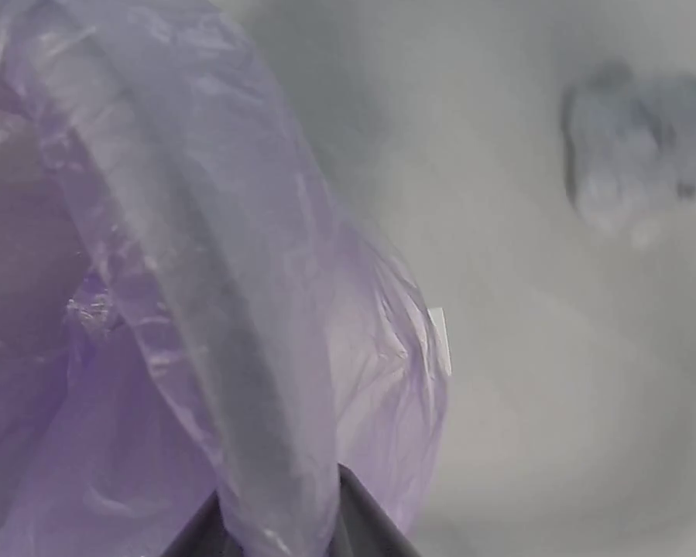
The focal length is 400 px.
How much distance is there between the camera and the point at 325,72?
0.275 metres

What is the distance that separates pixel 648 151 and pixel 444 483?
289 mm

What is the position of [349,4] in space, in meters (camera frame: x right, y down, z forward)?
(0.006, -0.205, 0.264)

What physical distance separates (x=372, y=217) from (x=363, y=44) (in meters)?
0.129

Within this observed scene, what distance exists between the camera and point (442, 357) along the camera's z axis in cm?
30.2

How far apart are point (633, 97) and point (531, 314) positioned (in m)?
0.166

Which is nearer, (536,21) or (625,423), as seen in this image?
(536,21)

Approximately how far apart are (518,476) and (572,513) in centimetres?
7.5

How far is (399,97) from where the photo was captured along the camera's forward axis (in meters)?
0.275

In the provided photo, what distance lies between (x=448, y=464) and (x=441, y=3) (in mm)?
359

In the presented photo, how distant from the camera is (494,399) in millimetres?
304

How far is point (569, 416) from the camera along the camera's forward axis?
301 millimetres

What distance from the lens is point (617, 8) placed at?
249mm

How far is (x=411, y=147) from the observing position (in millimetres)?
280

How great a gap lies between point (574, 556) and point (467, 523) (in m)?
0.126

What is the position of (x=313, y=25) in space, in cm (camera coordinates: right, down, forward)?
(-2.1, -19.0, 26.9)

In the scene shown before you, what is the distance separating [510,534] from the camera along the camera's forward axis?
0.321 m

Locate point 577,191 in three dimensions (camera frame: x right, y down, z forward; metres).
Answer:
(0.162, -0.059, 0.262)

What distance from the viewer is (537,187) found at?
27.7 cm
